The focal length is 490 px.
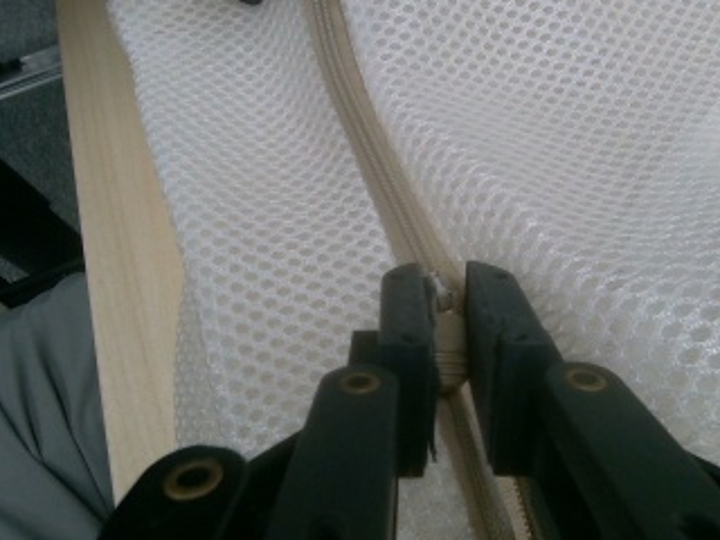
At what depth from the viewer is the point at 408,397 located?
72 mm

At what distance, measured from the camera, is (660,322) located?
79mm

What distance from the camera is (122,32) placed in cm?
17.2

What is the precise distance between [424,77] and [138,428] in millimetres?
129

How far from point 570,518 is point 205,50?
0.545 ft

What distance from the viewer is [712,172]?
0.105 metres

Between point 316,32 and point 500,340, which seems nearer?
point 500,340

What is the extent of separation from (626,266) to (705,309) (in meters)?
0.015

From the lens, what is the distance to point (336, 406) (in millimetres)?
62

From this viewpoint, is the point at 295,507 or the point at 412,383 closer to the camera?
the point at 295,507

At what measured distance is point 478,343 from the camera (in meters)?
0.082

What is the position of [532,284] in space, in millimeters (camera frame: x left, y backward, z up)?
(-34, -94, -3)

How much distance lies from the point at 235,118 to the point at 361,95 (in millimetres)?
38

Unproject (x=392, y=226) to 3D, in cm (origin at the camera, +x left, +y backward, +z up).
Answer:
(-0.8, -11.2, 1.0)

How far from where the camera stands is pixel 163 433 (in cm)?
14.4

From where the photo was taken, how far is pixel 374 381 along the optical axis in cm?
6.7

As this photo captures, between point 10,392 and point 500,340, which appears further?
point 10,392

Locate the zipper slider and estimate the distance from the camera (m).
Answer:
(444, 298), 0.095 m
